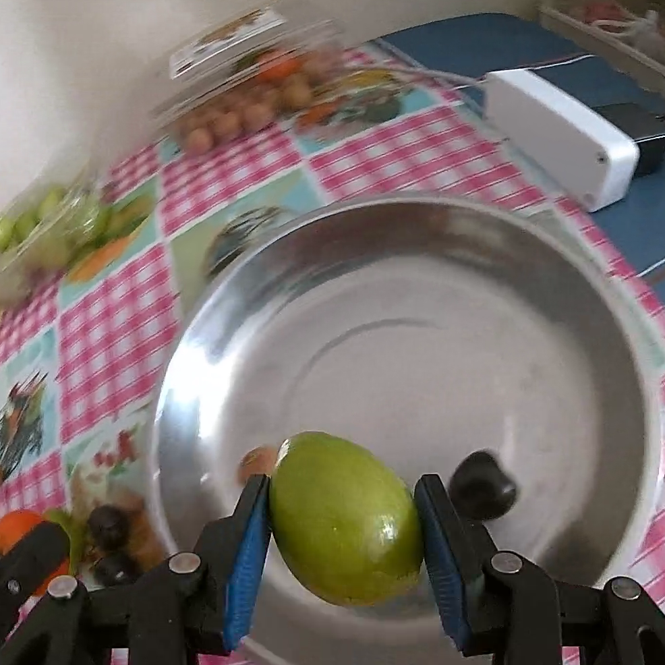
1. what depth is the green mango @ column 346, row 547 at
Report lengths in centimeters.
around 9.4 cm
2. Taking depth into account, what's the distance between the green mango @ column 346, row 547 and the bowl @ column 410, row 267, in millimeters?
around 160 mm
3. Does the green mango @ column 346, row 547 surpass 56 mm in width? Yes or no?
no
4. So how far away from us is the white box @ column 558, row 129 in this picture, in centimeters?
around 18.6 cm
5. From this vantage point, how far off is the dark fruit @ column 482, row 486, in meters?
around 0.149 m
